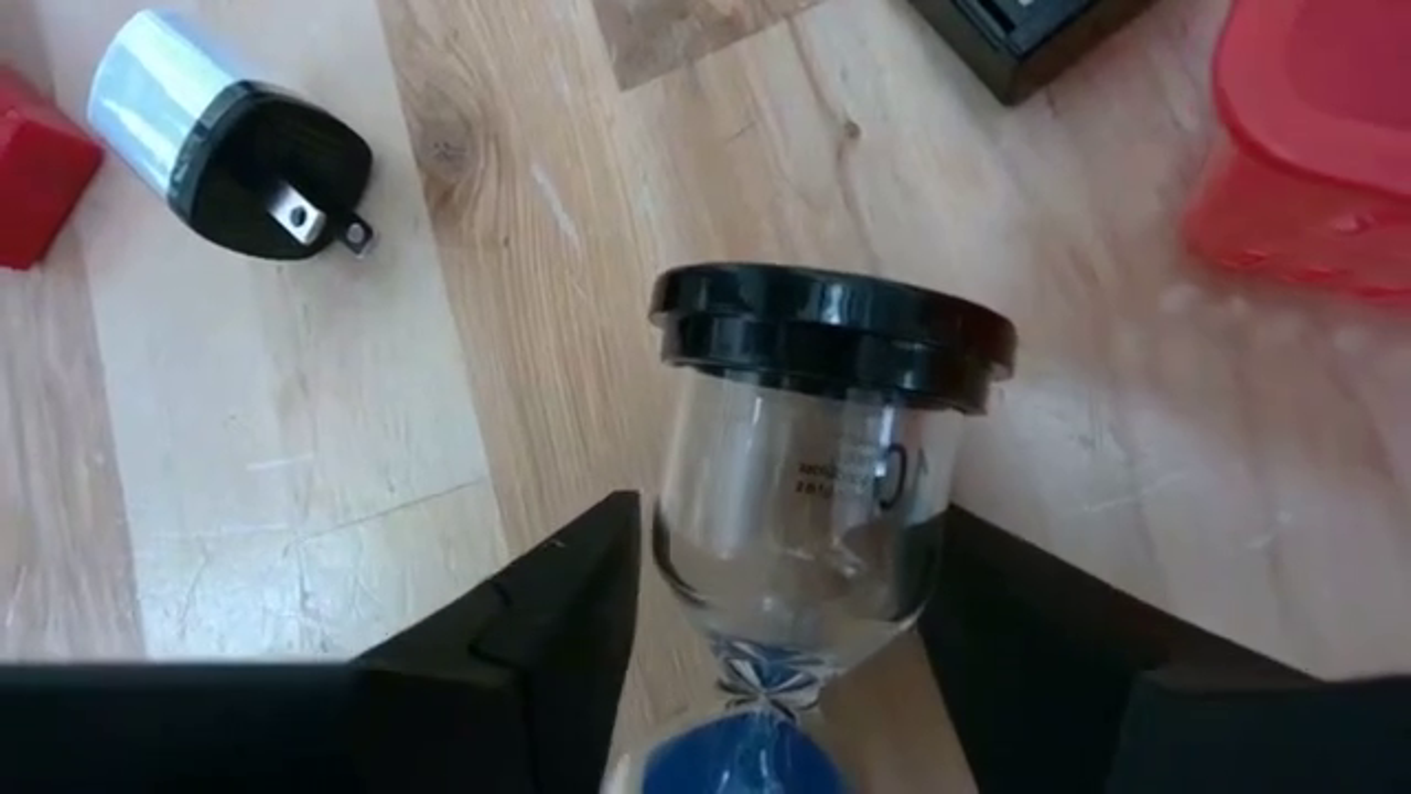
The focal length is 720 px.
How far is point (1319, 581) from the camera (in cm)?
9.5
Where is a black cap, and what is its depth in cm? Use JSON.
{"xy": [801, 329], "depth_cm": 7.7}
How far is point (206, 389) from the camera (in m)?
0.149
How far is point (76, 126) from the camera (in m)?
0.160
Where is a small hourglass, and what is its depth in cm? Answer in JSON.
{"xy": [841, 365], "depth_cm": 7.7}
